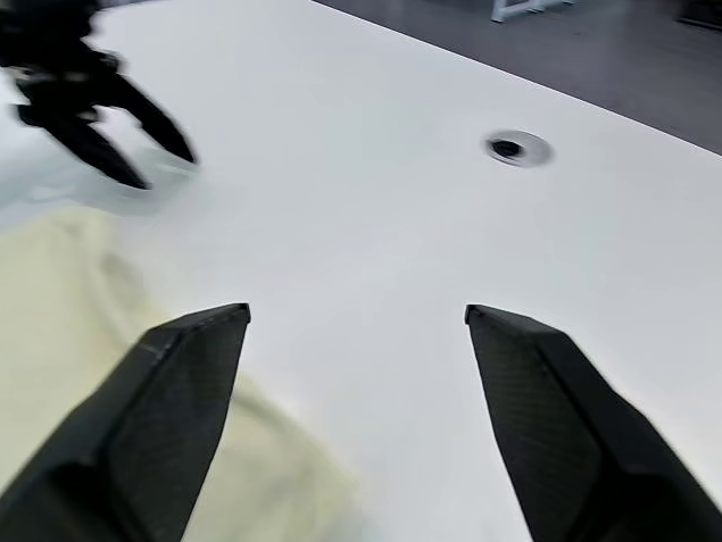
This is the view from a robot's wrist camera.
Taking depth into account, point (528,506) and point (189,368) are 7.3 cm apart.
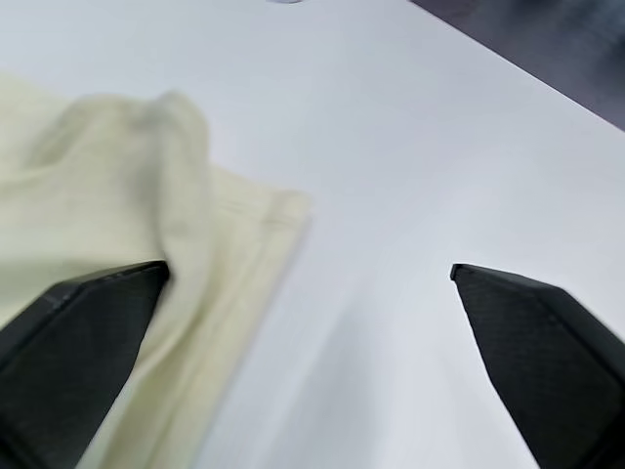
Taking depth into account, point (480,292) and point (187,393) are 9.7 cm apart.
